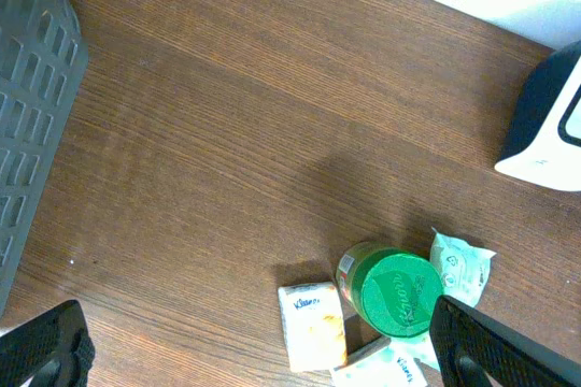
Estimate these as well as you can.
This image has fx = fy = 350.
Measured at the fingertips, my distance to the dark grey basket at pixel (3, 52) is 24.8cm.
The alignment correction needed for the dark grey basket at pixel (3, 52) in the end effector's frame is 16.8cm to the left and 5.6cm up.
